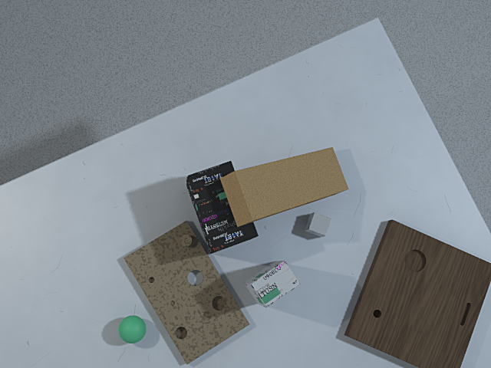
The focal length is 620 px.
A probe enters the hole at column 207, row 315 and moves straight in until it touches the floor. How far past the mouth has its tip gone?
0.3 centimeters.
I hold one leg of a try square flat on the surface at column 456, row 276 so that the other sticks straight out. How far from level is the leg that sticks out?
90 degrees.
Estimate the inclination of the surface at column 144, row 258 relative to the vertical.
90 degrees.
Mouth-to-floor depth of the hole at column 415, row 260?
0.6 centimeters.
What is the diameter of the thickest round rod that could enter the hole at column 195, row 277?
2.4 centimeters.
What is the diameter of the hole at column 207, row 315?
1.3 centimeters.
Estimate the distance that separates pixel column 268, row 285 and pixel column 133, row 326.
20.4 centimeters.
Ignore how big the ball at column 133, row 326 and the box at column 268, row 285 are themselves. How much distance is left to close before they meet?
15.7 centimeters.
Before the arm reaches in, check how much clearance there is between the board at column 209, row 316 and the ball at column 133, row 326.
2.1 centimeters.
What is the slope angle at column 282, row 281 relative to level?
0 degrees.
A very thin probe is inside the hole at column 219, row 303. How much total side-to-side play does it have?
2.1 centimeters.
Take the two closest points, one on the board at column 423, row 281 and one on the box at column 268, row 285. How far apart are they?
11.0 centimeters.
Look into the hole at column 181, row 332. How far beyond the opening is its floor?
1.1 centimeters.
